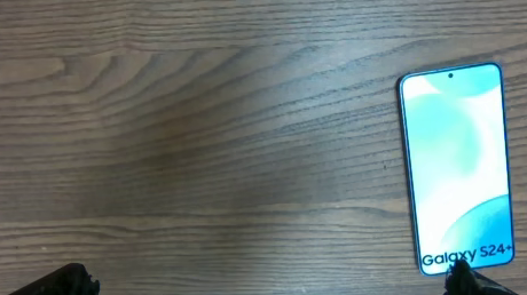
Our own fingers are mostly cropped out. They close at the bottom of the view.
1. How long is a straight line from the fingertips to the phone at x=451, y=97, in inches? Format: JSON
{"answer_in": 9.2}
